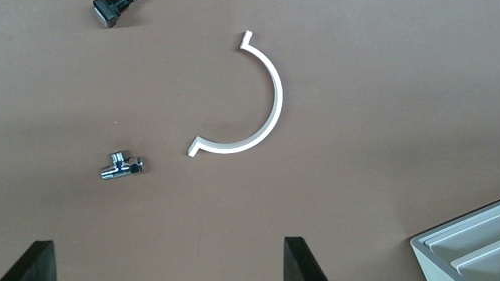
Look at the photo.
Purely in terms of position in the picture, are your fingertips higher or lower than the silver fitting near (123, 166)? lower
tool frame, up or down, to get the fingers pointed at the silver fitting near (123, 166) down
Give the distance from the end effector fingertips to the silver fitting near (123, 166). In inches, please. 16.3 inches
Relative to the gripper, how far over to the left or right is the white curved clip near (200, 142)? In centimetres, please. right 1.6 centimetres
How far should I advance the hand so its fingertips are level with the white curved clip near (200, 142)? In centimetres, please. 39.2 centimetres
